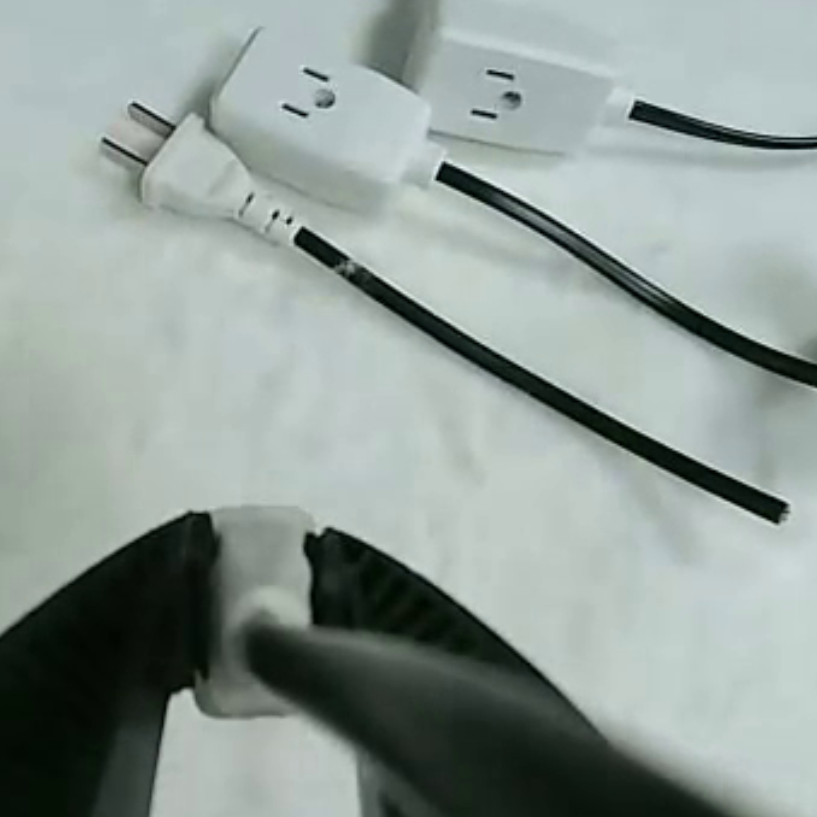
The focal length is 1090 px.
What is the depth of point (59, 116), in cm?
28.0
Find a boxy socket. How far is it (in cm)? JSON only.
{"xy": [314, 119], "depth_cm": 25.9}
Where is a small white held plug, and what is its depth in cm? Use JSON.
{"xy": [247, 647], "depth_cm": 11.3}
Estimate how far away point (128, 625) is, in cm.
11.0
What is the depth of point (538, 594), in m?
0.24
